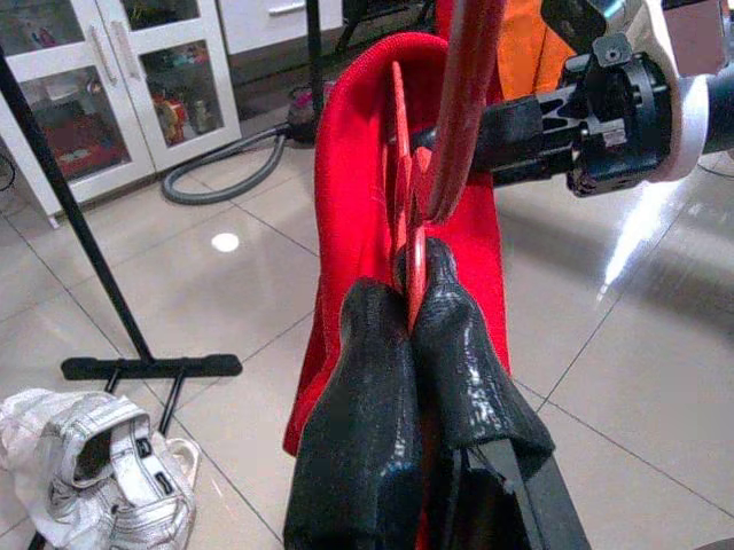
**Question:** How far away does the surface at (x=188, y=181) sit from the point where this was shot?
a. 367 mm
b. 756 mm
c. 1558 mm
**Answer:** c

**Question:** The surface at (x=635, y=264) vs the surface at (x=578, y=86), which is nearer the lens?
a. the surface at (x=635, y=264)
b. the surface at (x=578, y=86)
**Answer:** b

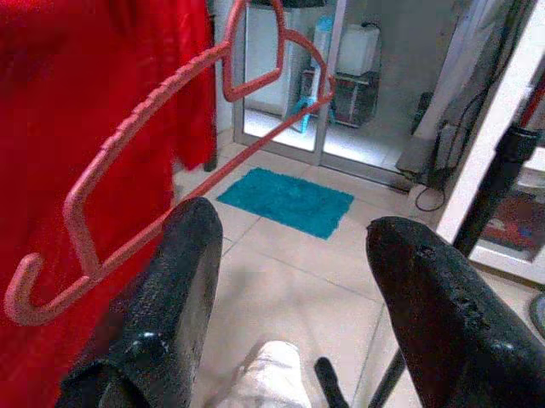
**Question:** How far away does the surface at (x=289, y=261) sit from the point where this was shot?
a. 1126 mm
b. 746 mm
c. 495 mm
d. 1698 mm
**Answer:** a

**Question:** The surface at (x=289, y=351) vs the surface at (x=454, y=108), which is nearer the lens?
a. the surface at (x=454, y=108)
b. the surface at (x=289, y=351)
**Answer:** b

